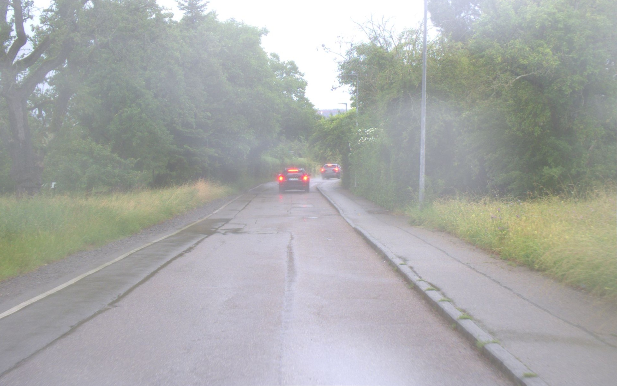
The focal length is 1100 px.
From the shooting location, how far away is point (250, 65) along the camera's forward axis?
63.8m

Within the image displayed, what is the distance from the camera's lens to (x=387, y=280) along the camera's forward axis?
51.6 ft

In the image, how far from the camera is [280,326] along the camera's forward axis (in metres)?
11.5

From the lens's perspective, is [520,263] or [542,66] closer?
[520,263]

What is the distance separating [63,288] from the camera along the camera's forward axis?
14.9m

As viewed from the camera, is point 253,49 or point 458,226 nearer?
point 458,226

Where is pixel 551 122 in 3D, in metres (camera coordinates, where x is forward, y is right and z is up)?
(27.02, 6.03, 1.63)

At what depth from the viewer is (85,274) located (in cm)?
1692

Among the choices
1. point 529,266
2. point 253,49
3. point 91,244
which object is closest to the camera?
point 529,266

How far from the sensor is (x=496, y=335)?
9.70 metres

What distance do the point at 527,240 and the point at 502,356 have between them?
8.17 m

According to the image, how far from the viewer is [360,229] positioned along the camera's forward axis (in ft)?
92.3

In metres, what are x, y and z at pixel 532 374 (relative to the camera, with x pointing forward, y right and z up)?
(7.83, 1.61, -1.31)

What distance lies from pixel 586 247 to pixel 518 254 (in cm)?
472

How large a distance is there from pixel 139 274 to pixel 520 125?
13975 mm

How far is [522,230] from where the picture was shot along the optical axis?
18.0 m

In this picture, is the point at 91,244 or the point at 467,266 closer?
the point at 467,266

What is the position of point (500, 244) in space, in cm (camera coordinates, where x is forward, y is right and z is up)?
(1879, 331, -94)

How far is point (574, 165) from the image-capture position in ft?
89.5

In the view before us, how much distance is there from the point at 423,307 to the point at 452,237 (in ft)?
32.1

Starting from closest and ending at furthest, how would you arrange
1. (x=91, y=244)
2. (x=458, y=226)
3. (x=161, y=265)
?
(x=161, y=265) → (x=91, y=244) → (x=458, y=226)

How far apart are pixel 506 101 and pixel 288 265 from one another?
12.4 m

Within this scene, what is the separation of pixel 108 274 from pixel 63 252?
2922mm
